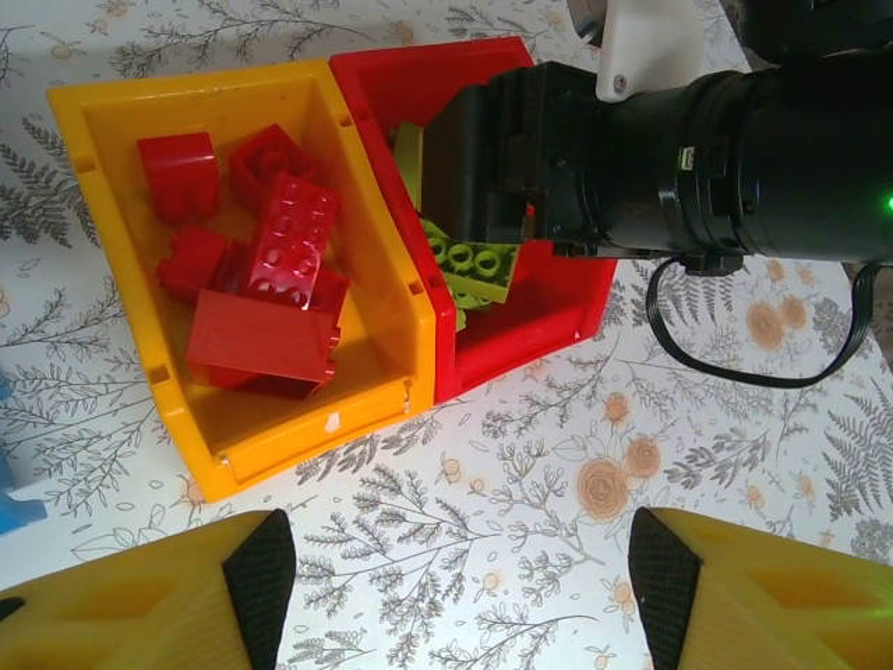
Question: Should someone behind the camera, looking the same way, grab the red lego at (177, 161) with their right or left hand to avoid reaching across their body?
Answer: left

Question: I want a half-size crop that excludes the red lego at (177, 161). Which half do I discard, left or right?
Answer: left

